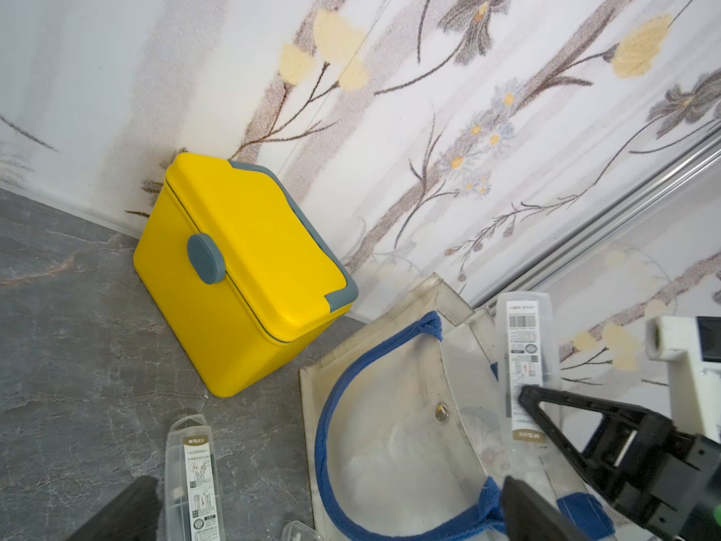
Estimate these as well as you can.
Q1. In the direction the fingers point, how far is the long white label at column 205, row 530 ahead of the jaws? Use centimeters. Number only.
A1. 11.2

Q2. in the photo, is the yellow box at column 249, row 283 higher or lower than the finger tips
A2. higher

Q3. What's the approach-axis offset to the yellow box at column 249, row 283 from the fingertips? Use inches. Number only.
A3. 8.7

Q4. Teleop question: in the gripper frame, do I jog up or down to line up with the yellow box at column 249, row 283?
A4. down

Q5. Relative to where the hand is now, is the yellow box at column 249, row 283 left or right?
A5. left

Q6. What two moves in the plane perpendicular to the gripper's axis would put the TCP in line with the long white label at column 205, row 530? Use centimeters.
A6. left: 10.6, down: 20.5

